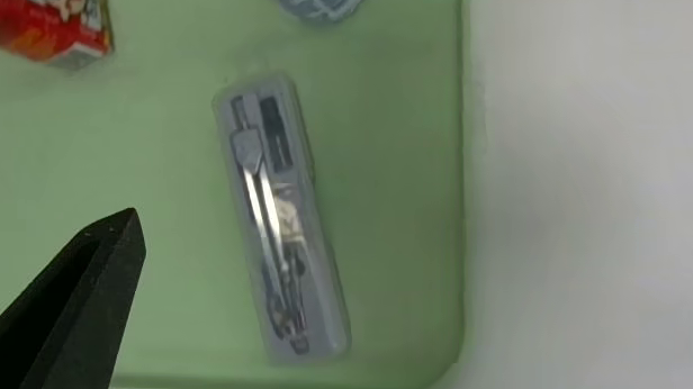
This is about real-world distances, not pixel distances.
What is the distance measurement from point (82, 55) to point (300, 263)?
154mm

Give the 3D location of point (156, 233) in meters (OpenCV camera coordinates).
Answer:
(-0.090, 0.019, 0.349)

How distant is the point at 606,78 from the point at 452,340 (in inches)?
4.72

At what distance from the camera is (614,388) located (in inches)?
10.65

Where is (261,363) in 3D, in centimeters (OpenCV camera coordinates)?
(-3.8, 7.6, 32.0)

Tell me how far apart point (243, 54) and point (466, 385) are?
7.09 inches

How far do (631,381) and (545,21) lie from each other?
0.480 feet

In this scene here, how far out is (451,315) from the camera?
29.5 cm

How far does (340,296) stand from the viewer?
30.6 cm

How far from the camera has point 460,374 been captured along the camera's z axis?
0.955 feet

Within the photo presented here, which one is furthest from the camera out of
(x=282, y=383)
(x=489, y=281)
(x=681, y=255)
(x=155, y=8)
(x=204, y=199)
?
(x=155, y=8)

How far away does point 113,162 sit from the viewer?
0.364m

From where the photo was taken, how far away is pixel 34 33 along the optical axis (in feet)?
1.089

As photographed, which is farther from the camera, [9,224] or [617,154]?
[9,224]

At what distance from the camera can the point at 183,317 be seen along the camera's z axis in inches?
13.30

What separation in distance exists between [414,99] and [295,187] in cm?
6.3

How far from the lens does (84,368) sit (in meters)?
0.094

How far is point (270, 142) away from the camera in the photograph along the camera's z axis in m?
0.320

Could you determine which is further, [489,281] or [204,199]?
[204,199]

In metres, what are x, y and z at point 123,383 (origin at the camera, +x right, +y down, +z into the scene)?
(-0.107, 0.091, 0.344)

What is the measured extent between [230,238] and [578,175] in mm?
155

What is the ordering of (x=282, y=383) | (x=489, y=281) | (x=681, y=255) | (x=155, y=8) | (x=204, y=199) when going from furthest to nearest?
1. (x=155, y=8)
2. (x=204, y=199)
3. (x=282, y=383)
4. (x=489, y=281)
5. (x=681, y=255)

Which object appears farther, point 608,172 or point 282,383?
point 282,383
